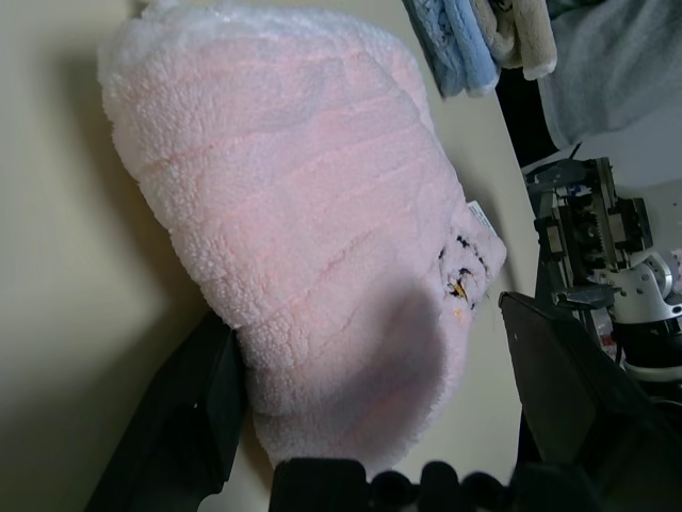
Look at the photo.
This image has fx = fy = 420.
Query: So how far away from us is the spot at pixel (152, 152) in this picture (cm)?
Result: about 8.4 centimeters
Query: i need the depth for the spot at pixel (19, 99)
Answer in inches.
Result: about 3.1 inches
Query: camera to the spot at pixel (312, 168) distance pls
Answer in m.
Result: about 0.099 meters
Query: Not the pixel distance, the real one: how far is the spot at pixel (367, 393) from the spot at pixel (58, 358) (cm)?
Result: about 6.7 centimeters
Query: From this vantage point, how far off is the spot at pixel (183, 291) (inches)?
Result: about 4.2 inches
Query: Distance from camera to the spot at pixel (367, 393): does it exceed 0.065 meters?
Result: yes
